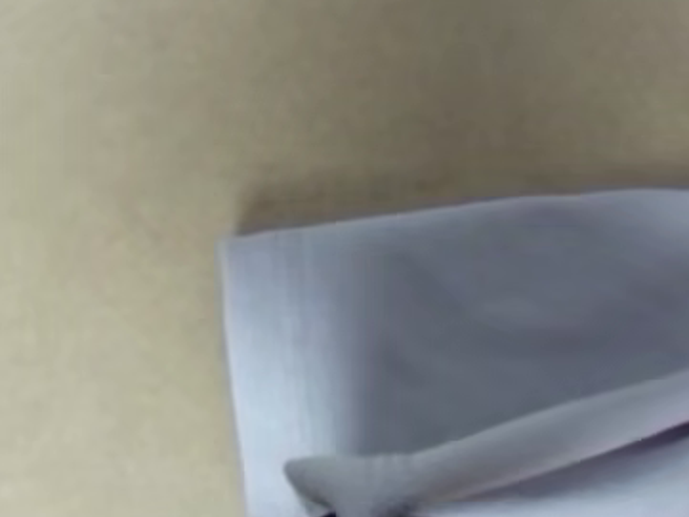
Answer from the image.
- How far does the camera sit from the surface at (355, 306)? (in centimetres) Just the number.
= 15.5
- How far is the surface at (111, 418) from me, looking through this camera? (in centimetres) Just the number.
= 15.4
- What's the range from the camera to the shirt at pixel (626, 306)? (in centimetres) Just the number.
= 16.2
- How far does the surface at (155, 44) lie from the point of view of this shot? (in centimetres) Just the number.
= 17.9
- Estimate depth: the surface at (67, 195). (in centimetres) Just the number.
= 16.6
